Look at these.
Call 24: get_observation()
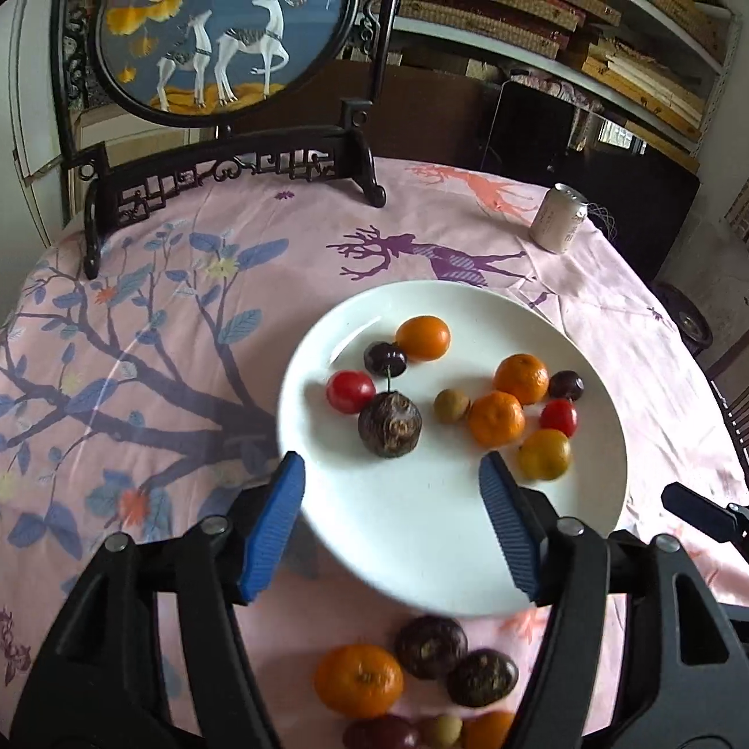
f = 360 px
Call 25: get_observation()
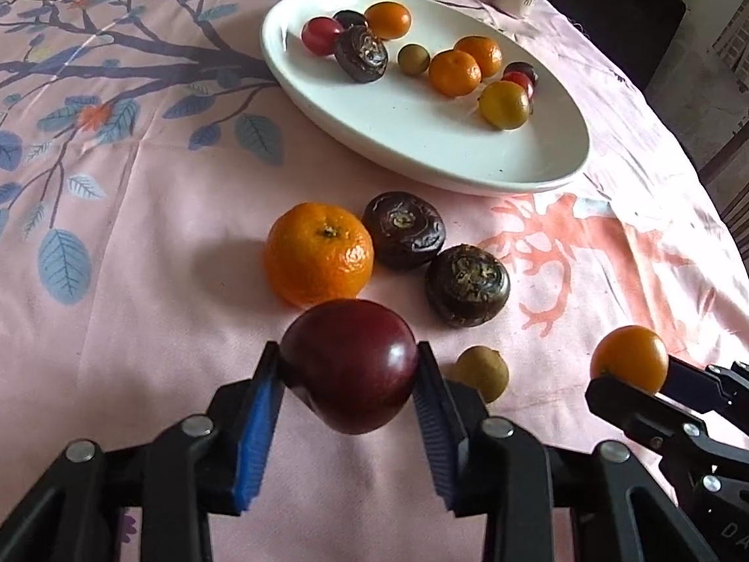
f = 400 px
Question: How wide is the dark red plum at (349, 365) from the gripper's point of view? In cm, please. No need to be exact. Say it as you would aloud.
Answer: Four centimetres

